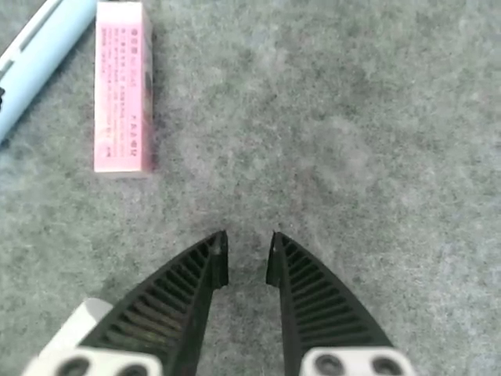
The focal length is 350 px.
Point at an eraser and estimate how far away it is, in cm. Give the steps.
Location: (121, 87)
Edge pixels: (95, 88), (152, 89)
Size in the image = sqrt((152 - 95)^2 + (89 - 88)^2) = 57 px
Physical size: about 1.9 cm
Distance = focal length * physical size / size in the image = 350 * 1.9 / 57 = 11.7 cm
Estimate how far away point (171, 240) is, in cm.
13.2
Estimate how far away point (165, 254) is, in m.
0.132
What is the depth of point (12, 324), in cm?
12.3
